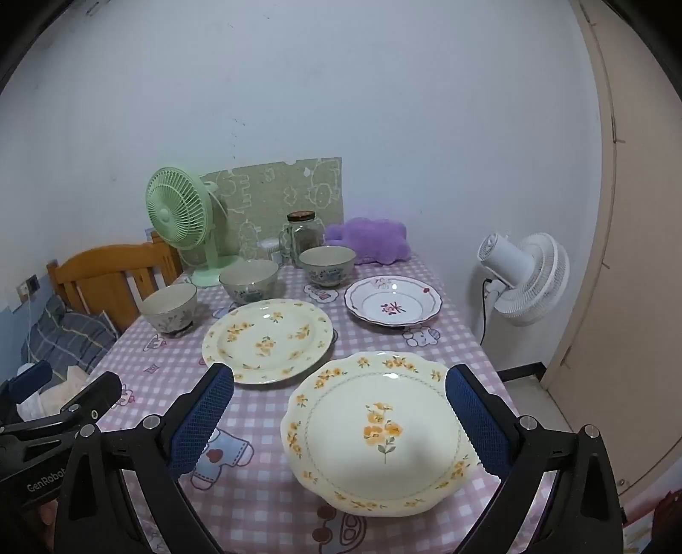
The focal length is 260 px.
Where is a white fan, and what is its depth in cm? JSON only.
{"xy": [531, 272], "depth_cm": 57.0}
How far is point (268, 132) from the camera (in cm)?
60.2
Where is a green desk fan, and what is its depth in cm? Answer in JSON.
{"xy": [178, 200], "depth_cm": 46.9}
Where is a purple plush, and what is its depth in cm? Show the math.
Location: (380, 241)
Opposite edges: (325, 240), (406, 241)
Span in the image = sqrt((406 - 325)**2 + (241 - 240)**2) = 81 px
Real span ~ 21.5 cm
Depth = focal length * real span / span in the image = 260 * 21.5 / 81 = 69.0 cm
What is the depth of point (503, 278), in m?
0.63
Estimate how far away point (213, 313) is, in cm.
50.5
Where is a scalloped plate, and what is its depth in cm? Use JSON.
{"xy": [268, 341], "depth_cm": 41.1}
